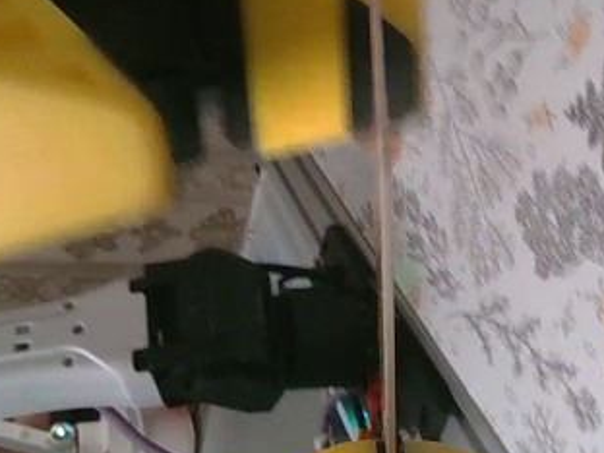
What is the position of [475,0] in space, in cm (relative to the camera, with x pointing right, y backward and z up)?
(9.7, -40.9, 12.6)

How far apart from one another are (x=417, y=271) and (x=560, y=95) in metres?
0.160

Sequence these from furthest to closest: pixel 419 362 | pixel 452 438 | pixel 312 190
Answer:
pixel 312 190, pixel 419 362, pixel 452 438

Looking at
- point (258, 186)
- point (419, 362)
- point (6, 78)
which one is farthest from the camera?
point (258, 186)

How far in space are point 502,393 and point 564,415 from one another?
0.048m

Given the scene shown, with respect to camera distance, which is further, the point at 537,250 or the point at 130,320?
the point at 130,320

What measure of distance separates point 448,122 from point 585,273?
14.4cm

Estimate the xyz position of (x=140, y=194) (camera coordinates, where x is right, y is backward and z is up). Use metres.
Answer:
(-0.022, -0.106, 0.004)

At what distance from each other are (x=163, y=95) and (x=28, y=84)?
0.283 ft

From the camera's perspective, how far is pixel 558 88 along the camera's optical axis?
34.0cm

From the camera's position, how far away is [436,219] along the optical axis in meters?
0.441

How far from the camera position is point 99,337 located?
42.5cm

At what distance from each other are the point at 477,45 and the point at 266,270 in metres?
0.198

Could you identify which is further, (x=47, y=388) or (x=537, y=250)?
(x=47, y=388)

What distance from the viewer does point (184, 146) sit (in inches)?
7.60

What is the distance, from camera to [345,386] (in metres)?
0.491

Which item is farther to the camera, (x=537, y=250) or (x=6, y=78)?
(x=537, y=250)

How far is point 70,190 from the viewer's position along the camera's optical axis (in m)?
0.107

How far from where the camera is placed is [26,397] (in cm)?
42.8

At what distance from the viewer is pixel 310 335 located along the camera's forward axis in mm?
469

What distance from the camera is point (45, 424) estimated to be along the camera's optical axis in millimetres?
1418

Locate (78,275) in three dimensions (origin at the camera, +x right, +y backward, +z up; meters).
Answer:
(-0.218, -0.774, -0.048)

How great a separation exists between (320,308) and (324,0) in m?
0.351
